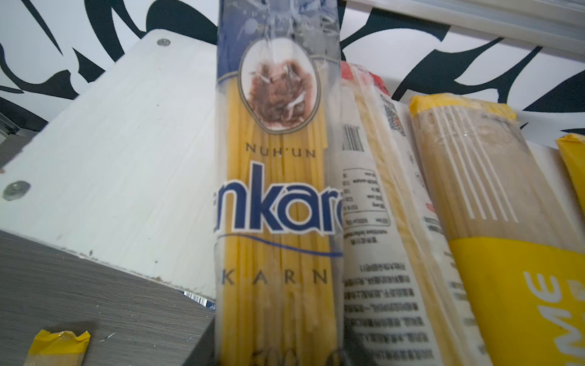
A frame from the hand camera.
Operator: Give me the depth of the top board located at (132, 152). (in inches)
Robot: 5.6 in
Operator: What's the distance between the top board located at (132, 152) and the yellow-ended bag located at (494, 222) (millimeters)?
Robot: 235 mm
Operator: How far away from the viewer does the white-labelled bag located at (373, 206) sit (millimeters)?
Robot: 104 mm
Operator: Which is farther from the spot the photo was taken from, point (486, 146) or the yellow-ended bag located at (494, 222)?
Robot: Point (486, 146)
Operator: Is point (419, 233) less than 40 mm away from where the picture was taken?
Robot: No
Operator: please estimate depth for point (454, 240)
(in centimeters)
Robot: 12.4 cm
